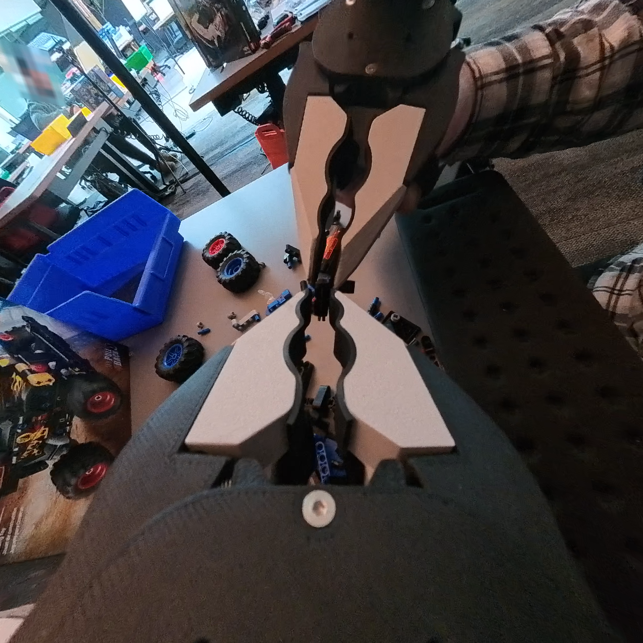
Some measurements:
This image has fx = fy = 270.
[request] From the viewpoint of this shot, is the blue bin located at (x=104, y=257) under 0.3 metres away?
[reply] No
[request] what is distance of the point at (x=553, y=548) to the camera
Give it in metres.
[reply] 0.048
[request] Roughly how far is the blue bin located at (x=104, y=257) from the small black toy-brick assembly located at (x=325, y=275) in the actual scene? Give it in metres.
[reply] 0.575
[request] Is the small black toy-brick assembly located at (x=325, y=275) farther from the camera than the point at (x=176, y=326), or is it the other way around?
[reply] point at (x=176, y=326)
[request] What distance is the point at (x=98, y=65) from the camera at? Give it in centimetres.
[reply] 229.0
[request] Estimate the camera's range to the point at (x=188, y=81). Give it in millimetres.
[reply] 3736
